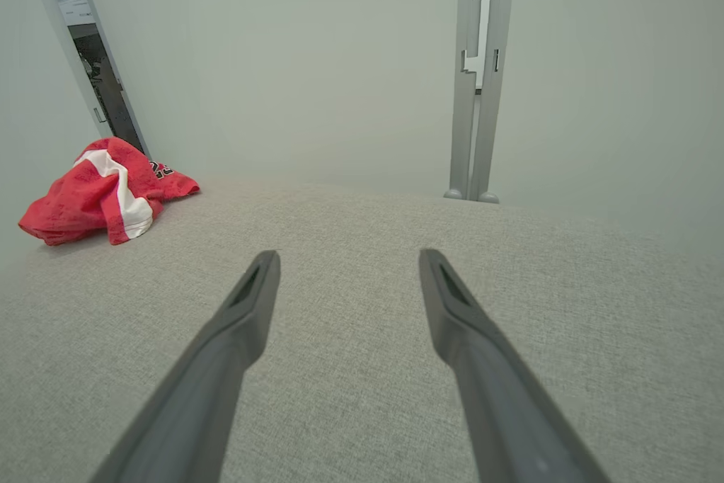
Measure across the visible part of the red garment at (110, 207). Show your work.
True size: about 11.6 cm
Endpoints: (71, 168), (139, 235)
Size in the image = sqrt((139 - 71)^2 + (235 - 168)^2) = 95 px
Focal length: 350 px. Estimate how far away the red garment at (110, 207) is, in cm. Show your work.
Distance = focal length * true size / size in the image = 350 * 11.6 / 95 = 42.7 cm
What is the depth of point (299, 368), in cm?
23.1
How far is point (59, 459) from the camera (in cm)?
21.0
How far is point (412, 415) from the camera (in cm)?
19.5
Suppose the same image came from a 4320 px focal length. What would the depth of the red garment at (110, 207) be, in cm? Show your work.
Distance = focal length * true size / size in the image = 4320 * 11.6 / 95 = 527.5 cm
